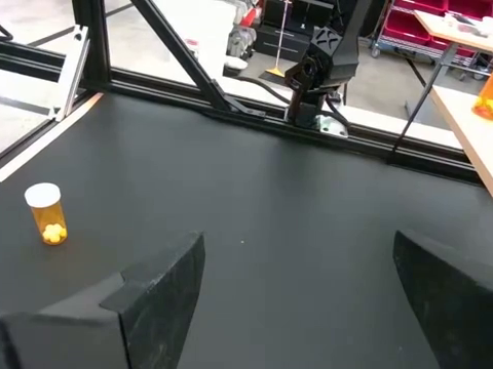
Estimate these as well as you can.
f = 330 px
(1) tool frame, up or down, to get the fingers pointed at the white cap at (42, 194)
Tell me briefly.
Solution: It's down in the gripper's frame.
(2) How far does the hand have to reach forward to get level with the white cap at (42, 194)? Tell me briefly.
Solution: 182 mm along the approach axis.
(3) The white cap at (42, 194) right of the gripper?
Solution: nope
